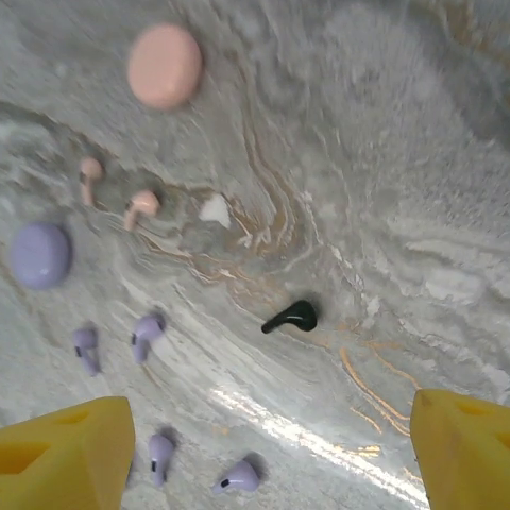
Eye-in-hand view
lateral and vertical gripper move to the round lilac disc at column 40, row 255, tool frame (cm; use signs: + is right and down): [-15.8, 5.1]
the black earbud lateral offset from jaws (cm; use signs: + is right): 1.2
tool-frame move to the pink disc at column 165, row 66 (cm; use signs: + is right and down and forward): [-5.9, -6.9, 19.4]
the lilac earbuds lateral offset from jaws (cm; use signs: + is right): -7.4
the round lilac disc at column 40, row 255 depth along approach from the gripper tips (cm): 19.1
